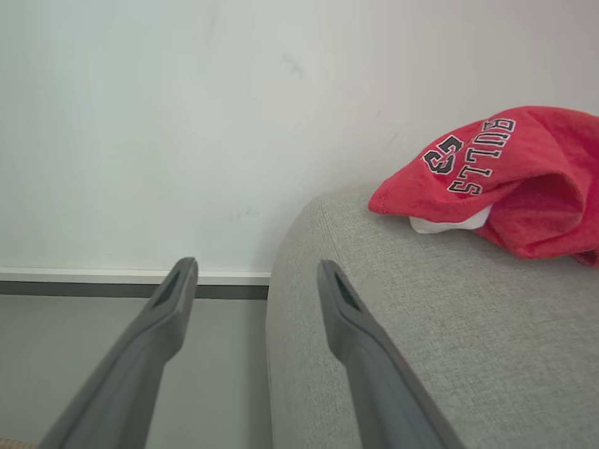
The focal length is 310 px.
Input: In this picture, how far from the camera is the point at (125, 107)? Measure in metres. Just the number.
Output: 0.394
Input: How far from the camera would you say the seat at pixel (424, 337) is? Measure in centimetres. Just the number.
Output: 18.3
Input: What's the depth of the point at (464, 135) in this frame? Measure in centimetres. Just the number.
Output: 25.6
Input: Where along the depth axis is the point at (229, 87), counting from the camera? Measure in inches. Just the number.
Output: 16.0
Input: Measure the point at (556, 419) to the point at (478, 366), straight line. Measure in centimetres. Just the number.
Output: 3.7
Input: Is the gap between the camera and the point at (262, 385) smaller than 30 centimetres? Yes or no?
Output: No
